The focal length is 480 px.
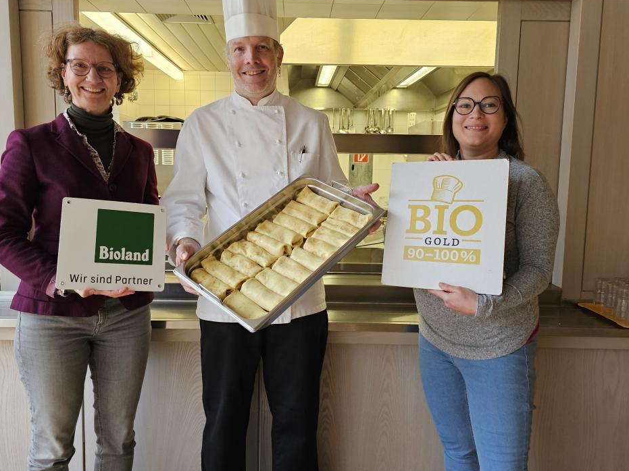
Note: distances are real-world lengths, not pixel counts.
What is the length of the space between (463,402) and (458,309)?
1.36ft

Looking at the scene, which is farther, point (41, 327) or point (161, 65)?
point (161, 65)

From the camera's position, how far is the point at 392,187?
1.33 m

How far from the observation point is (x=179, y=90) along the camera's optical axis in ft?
16.8

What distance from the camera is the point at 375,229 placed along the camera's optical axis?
134cm

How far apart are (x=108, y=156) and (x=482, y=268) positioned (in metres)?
1.12

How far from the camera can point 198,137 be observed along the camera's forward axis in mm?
1555

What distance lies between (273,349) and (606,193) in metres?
1.62

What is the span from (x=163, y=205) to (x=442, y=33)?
2575 millimetres

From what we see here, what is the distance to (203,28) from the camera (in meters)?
3.26

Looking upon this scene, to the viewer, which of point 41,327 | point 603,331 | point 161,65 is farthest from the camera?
point 161,65

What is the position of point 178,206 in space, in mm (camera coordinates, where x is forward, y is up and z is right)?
(1506, 94, -432)

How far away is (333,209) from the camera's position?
4.54ft

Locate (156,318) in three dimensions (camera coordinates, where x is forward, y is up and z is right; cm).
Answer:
(179, -31, -59)

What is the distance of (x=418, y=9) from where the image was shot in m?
2.25

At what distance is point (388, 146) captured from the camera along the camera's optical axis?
2.41m

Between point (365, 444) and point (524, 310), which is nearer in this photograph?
point (524, 310)

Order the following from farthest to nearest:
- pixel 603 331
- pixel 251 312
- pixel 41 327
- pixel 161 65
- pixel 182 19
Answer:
pixel 161 65, pixel 182 19, pixel 603 331, pixel 41 327, pixel 251 312

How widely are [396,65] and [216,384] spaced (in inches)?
103

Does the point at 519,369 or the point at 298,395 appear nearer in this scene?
the point at 519,369

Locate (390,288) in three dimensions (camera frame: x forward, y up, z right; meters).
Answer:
(2.12, -0.23, 0.33)

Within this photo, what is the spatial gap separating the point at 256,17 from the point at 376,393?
143 centimetres

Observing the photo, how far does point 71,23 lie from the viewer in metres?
1.42
